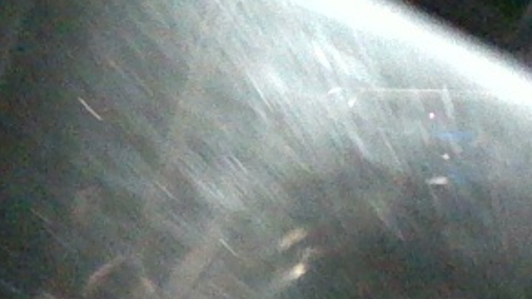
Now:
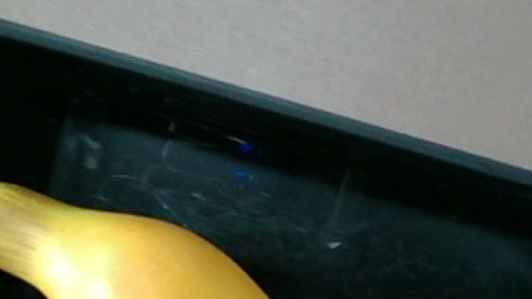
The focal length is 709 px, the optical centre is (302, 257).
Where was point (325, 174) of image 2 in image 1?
out of view
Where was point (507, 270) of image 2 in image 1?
out of view
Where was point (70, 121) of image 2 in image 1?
out of view
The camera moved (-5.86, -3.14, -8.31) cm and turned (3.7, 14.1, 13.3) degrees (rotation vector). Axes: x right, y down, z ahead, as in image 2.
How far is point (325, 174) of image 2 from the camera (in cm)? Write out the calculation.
In image 1: out of view, so can't triangulate
Depth ≈ 27.8 cm
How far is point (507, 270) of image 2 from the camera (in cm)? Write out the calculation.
In image 1: out of view, so can't triangulate
Depth ≈ 29.0 cm
